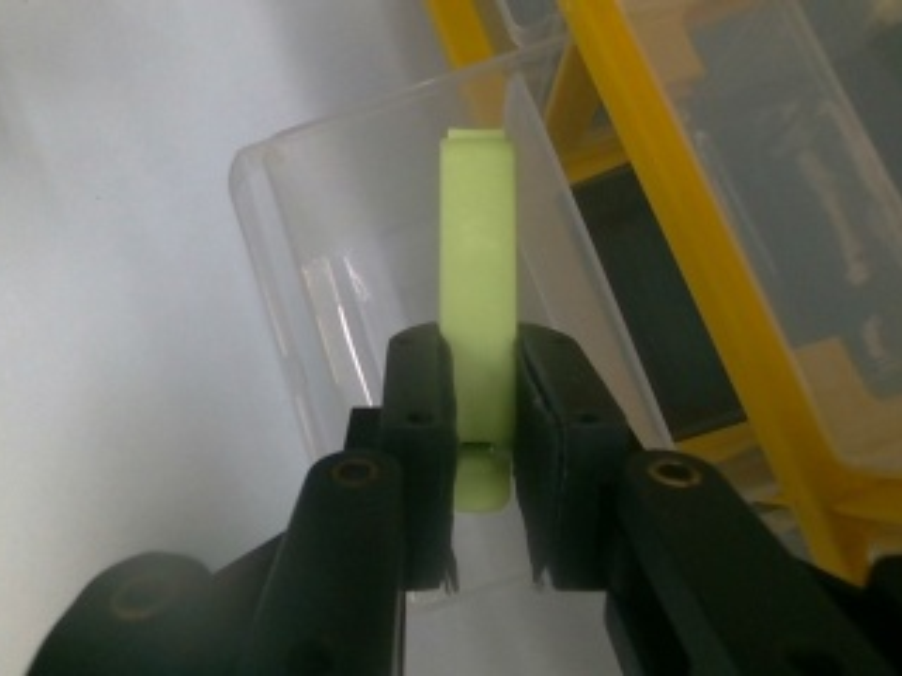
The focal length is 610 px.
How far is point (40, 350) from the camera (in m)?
0.253
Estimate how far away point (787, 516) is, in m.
0.119
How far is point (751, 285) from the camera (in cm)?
12.2
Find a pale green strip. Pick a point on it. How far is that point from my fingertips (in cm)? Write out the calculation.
Where the fingertips would meet: pixel (470, 372), depth ~ 11.2 cm
Pale green strip: pixel (477, 302), depth ~ 8.6 cm
Ahead = object depth - fingertip depth = 8.6 - 11.2 = -2.6 cm
Right of the fingertips ~ -0.1 cm
Down from the fingertips ~ -1.1 cm
Distance = sqrt(ahead**2 + right**2 + down**2) = sqrt((-2.6)**2 + (-0.1)**2 + (-1.1)**2) = 2.8 cm
